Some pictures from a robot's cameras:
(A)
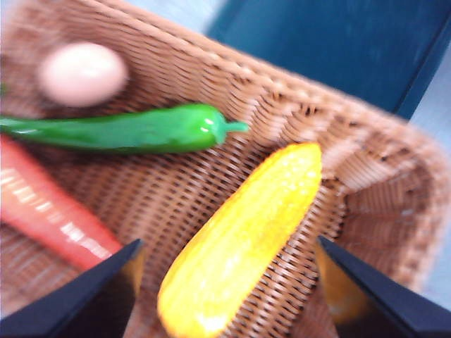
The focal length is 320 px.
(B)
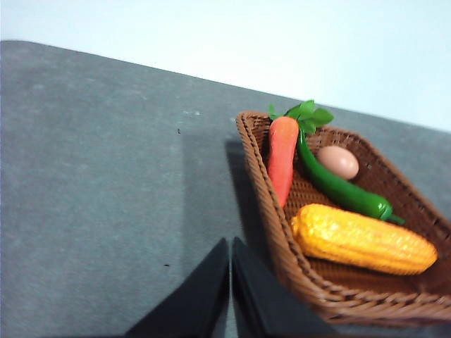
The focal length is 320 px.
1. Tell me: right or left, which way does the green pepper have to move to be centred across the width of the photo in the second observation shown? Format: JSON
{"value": "left"}
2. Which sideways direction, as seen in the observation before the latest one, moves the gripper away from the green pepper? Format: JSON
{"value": "right"}
